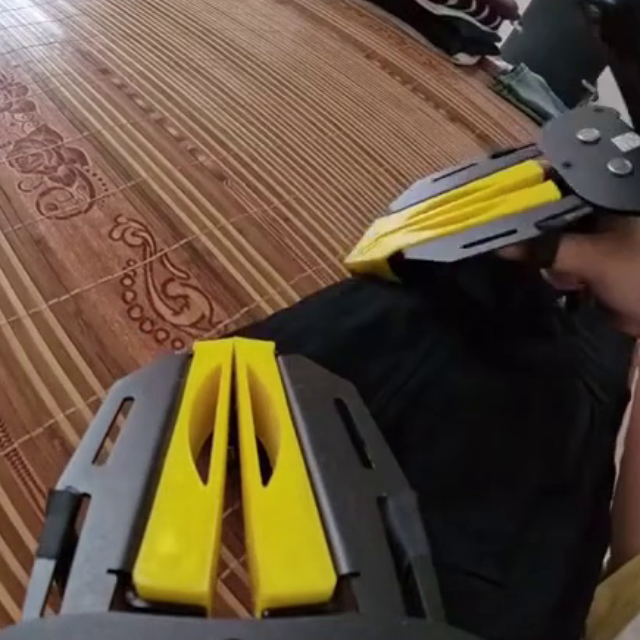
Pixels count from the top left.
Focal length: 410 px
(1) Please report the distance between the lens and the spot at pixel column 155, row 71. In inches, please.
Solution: 19.7 inches
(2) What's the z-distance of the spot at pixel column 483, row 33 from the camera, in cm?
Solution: 123.3 centimeters
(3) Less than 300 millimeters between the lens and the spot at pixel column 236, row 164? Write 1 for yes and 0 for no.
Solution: 0
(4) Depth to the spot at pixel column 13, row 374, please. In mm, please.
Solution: 232 millimeters
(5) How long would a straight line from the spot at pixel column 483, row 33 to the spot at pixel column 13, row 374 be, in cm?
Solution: 165.7 centimeters
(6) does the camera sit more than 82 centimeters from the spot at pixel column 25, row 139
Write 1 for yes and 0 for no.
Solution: 0
